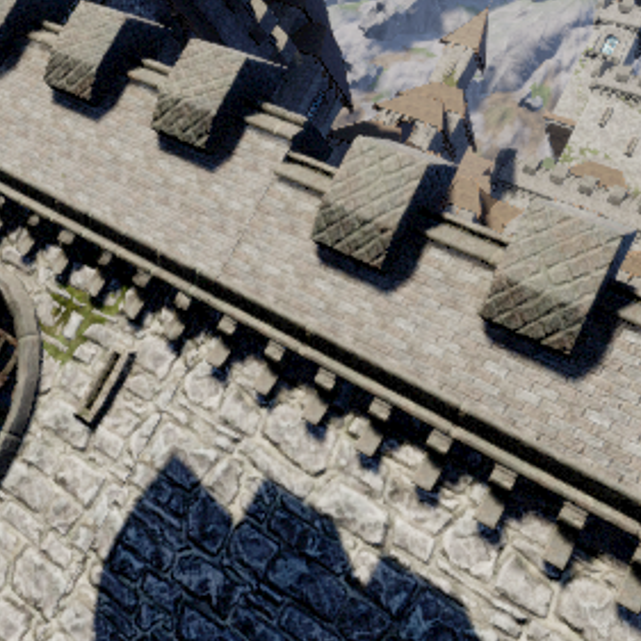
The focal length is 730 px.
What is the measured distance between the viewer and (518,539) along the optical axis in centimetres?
1033

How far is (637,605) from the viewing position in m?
9.49

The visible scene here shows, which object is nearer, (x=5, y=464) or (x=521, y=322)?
(x=521, y=322)

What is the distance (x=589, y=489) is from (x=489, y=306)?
2.72 meters

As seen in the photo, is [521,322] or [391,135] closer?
[521,322]

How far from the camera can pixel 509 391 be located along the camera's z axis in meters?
10.3

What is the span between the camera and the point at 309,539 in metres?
11.4

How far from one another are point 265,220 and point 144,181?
2670mm

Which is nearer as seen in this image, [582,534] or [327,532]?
[582,534]

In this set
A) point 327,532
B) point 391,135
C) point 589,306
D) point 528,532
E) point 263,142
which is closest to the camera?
point 589,306

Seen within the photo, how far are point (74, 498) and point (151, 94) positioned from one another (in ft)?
24.4

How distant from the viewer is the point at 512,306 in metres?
10.1

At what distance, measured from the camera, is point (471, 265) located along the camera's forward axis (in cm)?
1085

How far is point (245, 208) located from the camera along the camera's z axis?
40.8ft

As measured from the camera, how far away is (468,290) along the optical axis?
35.4ft

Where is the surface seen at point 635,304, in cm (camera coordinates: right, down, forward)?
(437, -25, 997)

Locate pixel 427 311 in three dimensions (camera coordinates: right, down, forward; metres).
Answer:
(1.63, -0.18, 10.95)

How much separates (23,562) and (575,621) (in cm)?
896

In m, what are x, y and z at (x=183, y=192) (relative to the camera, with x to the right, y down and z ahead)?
(-2.42, -2.33, 12.97)

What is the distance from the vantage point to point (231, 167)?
41.8 feet

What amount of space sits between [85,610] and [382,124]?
172 ft

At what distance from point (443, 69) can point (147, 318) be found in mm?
64277

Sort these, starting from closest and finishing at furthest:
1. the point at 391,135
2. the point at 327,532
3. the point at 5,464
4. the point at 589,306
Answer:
the point at 589,306, the point at 327,532, the point at 5,464, the point at 391,135
